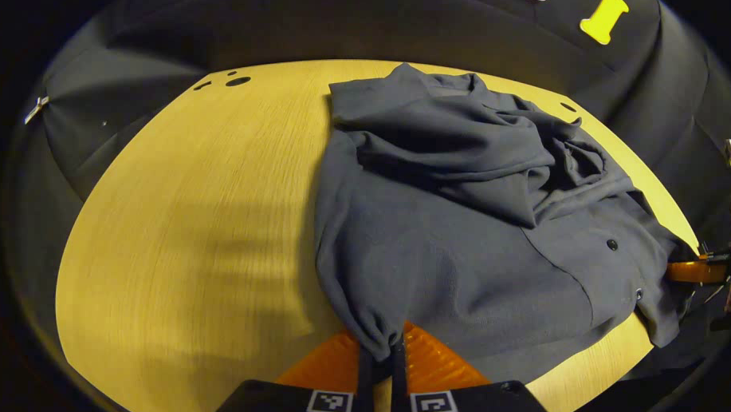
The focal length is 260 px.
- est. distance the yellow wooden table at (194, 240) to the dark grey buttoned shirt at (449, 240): 20.6 cm
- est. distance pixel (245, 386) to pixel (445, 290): 12.8 cm
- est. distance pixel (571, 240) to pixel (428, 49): 56.6 cm
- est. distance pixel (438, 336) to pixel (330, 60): 63.1 cm
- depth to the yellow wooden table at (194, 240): 17.9 cm
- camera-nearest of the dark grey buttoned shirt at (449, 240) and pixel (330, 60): the dark grey buttoned shirt at (449, 240)
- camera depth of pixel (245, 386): 6.1 cm
